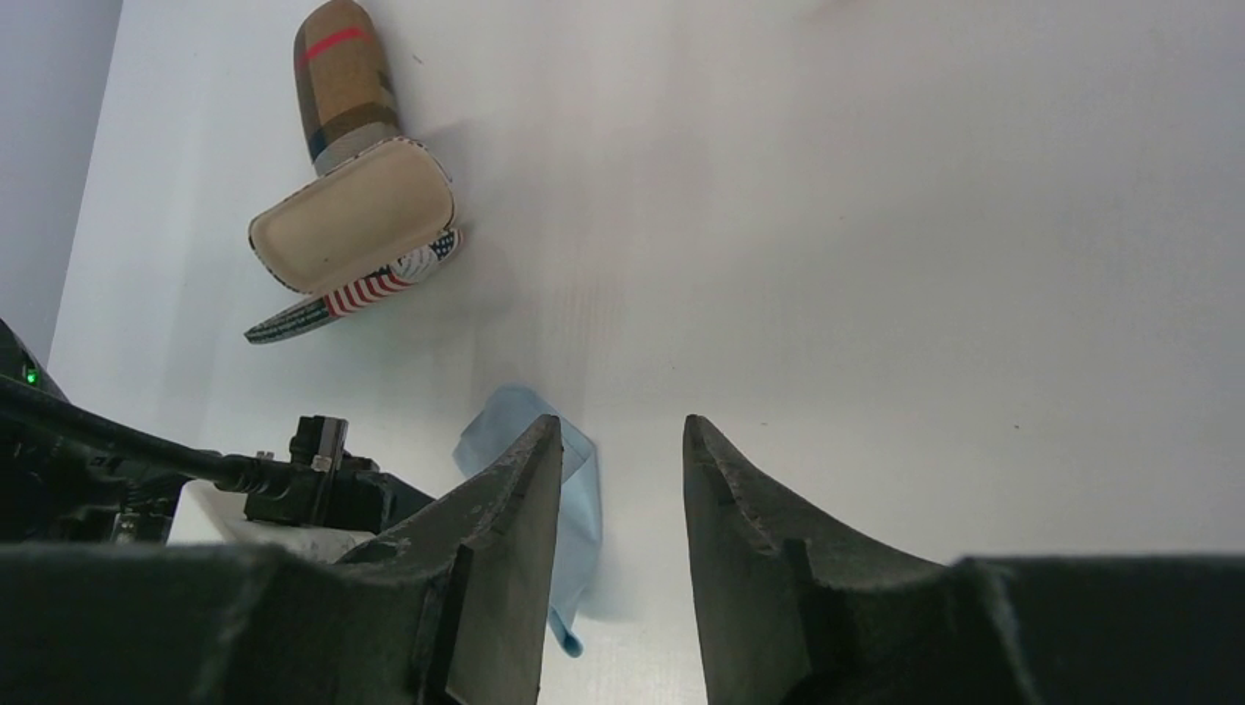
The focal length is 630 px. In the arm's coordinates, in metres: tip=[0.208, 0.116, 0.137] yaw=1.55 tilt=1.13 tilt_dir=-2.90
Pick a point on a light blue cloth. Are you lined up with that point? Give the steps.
Light blue cloth: pixel (516, 407)
Going straight down, the gripper lands at: (774, 441)
Error right in the picture ~ -0.138 m
Error up in the picture ~ 0.020 m
Picture right, in the arm's axes = (cos(yaw), sin(yaw)) = (cos(1.55), sin(1.55)) = (0.021, 1.000)
Picture up, in the arm's axes = (-sin(yaw), cos(yaw)) = (-1.000, 0.021)
Move = error right * picture right + error up * picture up = -0.138 * (0.021, 1.000) + 0.020 * (-1.000, 0.021) = (-0.023, -0.138) m
Goal = tip + move = (0.208, 0.116) + (-0.023, -0.138) = (0.185, -0.022) m
Length of the move = sqrt((-0.023)**2 + (-0.138)**2) = 0.140 m
Lined up (within 0.02 m)? 0.140 >= 0.02, so no
